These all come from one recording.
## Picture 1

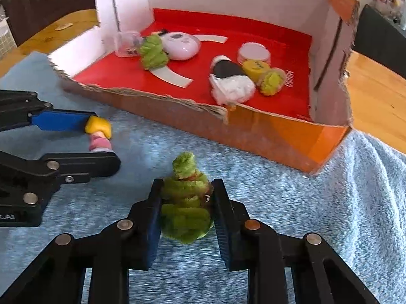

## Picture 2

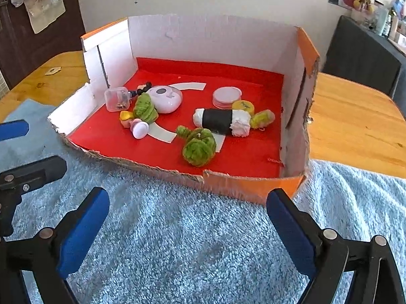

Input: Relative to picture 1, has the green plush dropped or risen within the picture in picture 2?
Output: dropped
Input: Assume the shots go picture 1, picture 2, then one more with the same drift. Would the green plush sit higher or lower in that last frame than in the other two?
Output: lower
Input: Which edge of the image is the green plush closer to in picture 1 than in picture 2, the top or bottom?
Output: top
